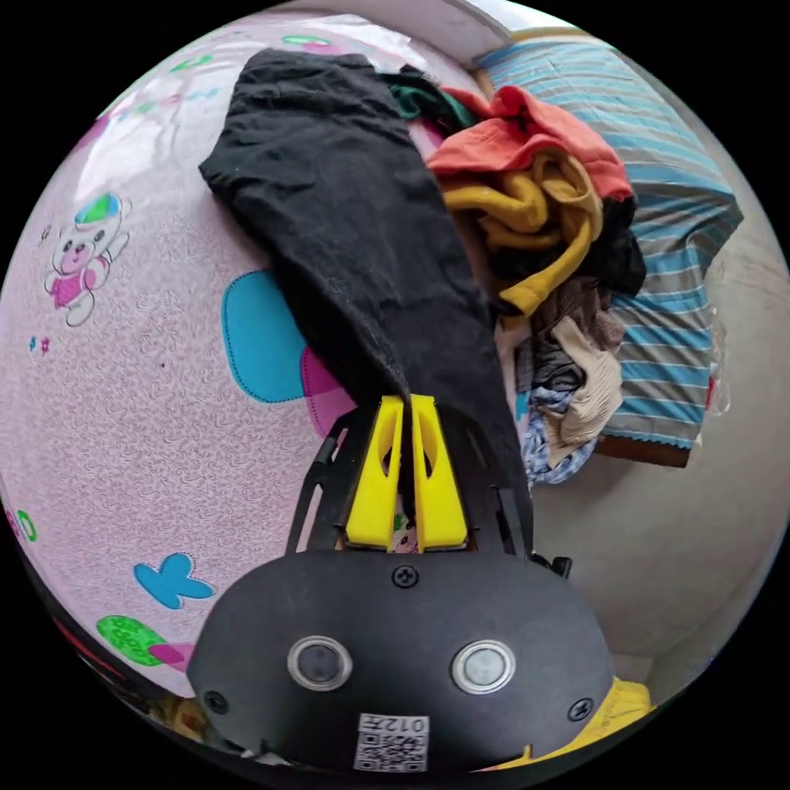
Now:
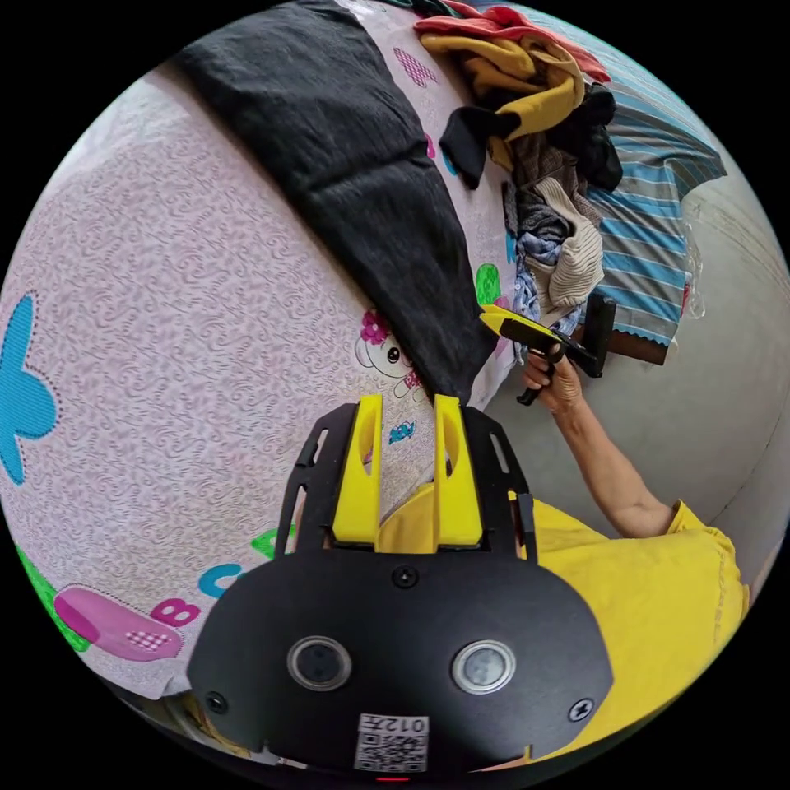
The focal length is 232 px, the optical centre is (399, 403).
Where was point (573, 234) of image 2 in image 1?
[584, 382]
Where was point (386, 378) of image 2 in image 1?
hidden
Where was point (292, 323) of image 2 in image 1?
hidden
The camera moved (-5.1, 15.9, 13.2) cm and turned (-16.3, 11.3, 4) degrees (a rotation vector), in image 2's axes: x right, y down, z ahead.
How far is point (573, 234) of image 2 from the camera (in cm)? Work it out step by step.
In image 1: (584, 382)
Lens distortion: too large to triangulate
Depth ≈ 33.0 cm
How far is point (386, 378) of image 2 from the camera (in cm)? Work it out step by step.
In image 1: hidden, so can't triangulate
Depth ≈ 19.2 cm
